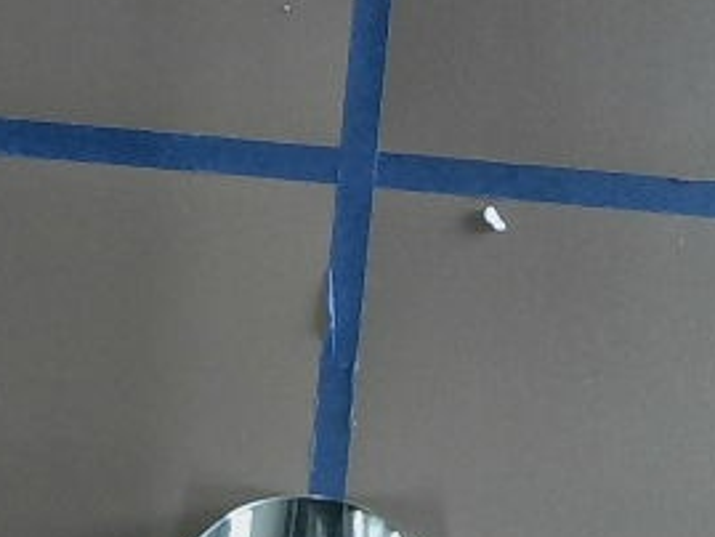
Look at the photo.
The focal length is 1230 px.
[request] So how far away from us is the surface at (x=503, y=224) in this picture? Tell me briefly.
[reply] From the viewpoint of this photo, the surface at (x=503, y=224) is 0.330 m away.
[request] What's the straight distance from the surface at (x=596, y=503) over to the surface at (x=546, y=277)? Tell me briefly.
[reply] The surface at (x=546, y=277) lies at a distance from the surface at (x=596, y=503) of about 0.063 m.
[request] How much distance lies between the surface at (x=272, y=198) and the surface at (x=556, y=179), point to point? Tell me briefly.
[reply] distance from the surface at (x=272, y=198) to the surface at (x=556, y=179) is roughly 0.077 m
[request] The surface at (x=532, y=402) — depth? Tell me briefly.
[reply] From the viewpoint of this photo, the surface at (x=532, y=402) is 0.333 m away.
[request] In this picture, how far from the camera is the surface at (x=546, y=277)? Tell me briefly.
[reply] The surface at (x=546, y=277) sits 0.332 m from the camera.
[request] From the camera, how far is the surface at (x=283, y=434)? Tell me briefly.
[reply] Relative to the camera, the surface at (x=283, y=434) sits at a depth of 0.332 m.
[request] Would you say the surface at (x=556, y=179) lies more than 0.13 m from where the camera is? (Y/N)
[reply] Y.
